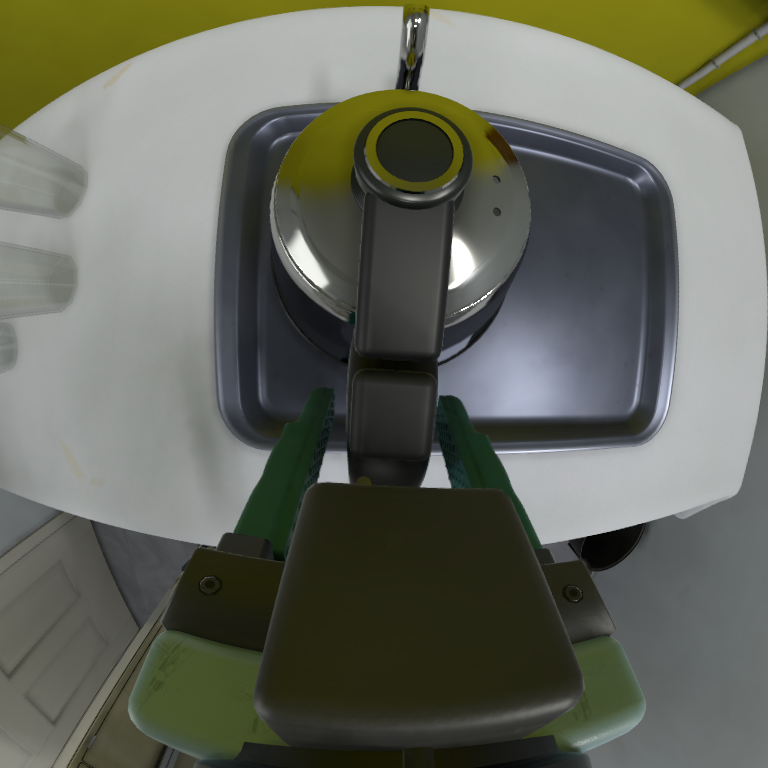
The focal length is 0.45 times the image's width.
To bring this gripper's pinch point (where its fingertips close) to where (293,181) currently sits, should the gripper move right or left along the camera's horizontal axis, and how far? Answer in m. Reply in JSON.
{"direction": "left", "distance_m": 0.030}

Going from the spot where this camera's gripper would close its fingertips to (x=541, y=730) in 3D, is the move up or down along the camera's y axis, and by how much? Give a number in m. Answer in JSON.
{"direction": "down", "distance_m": 0.037}

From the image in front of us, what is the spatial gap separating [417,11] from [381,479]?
184 mm

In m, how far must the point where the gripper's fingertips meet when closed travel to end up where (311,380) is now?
0.076

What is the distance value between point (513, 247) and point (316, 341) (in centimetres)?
12.3

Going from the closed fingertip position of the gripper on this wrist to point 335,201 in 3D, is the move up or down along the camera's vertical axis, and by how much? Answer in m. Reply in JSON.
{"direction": "up", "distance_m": 0.067}

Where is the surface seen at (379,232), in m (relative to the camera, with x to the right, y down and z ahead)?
(-0.001, -0.038, 0.081)

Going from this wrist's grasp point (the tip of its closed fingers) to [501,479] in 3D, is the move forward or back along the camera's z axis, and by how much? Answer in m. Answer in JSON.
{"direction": "back", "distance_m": 0.065}

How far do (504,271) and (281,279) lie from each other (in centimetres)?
9.3

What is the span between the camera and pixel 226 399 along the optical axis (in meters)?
0.212

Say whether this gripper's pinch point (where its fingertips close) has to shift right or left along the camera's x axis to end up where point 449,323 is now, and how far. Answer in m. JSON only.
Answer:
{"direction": "right", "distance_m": 0.022}

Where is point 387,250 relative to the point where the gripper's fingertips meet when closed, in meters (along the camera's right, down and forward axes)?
(0.000, -0.045, -0.086)

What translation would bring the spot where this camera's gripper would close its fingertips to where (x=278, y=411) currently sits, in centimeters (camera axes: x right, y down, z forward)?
(-7.3, 0.7, 6.0)

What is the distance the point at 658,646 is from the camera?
0.592 m

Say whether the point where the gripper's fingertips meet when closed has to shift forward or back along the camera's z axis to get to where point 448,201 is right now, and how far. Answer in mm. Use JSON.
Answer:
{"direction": "back", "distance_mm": 89}

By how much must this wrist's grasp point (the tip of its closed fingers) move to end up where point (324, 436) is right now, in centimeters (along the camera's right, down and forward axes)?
(-2.5, 1.0, -3.0)

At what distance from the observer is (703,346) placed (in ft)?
0.746

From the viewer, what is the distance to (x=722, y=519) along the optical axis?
0.511 m

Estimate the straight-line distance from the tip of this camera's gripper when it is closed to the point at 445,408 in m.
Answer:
0.031

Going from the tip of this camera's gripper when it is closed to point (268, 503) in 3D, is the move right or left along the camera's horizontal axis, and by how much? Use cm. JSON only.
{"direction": "left", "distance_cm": 3.2}
